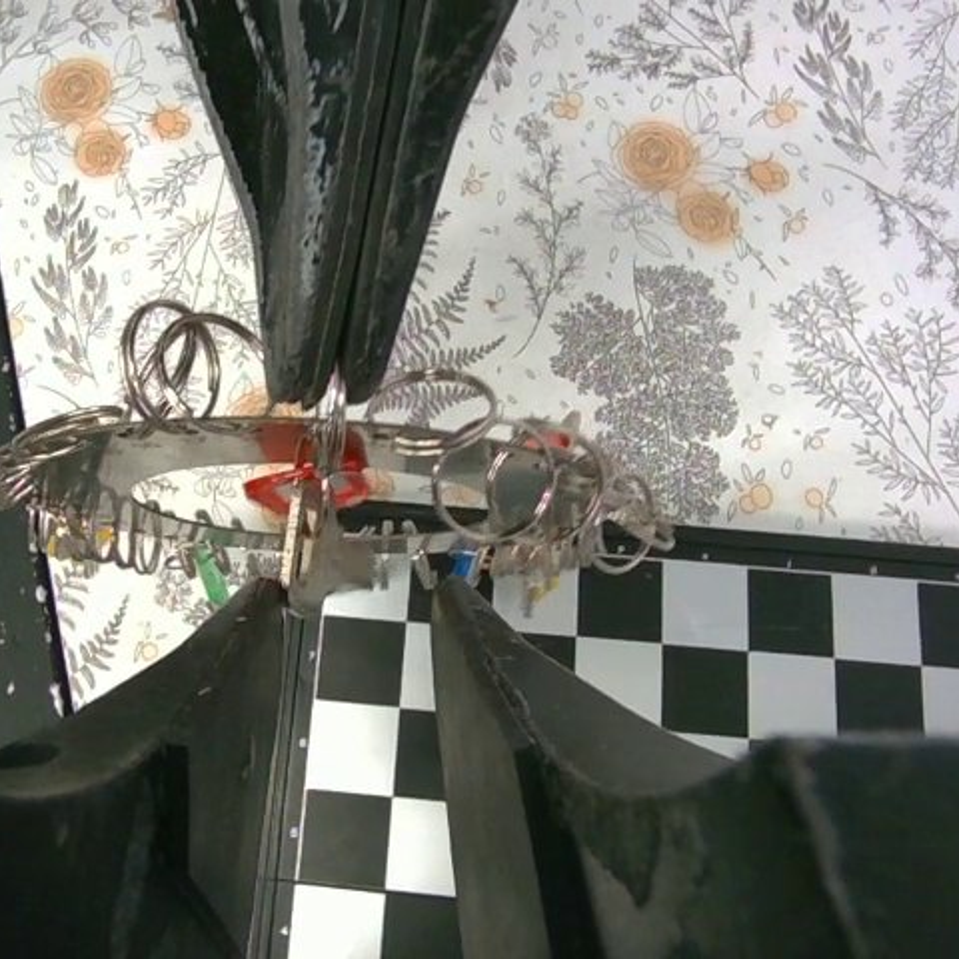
Does the end effector need a leftward or rightward shift to align with the chessboard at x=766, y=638? Answer in JSON. Answer: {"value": "right"}
What's the z-distance of the chessboard from the camera? (Unit: m) Answer in JSON. Answer: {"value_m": 0.359}
